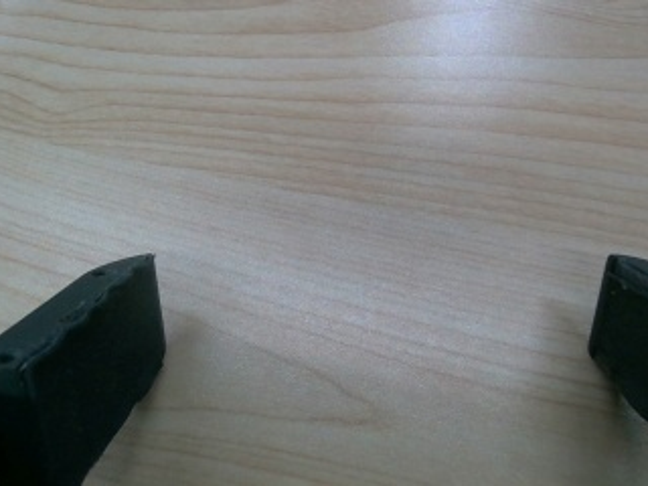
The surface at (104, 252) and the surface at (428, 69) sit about 0.105 meters from each other.
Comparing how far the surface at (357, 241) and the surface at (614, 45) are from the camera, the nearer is the surface at (357, 241).
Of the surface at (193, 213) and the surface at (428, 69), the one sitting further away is the surface at (428, 69).
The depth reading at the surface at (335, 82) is 0.132 meters.
